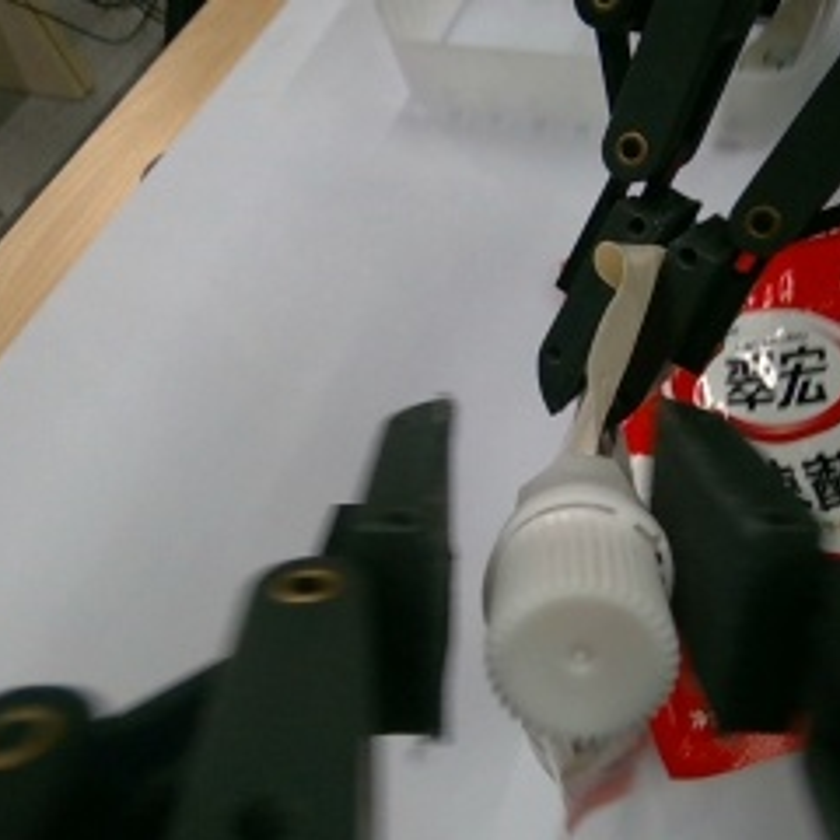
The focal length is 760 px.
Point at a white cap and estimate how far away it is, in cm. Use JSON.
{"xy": [582, 642], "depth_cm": 7.4}
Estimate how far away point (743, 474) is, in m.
0.085
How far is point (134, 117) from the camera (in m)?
0.512
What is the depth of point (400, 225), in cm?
39.9
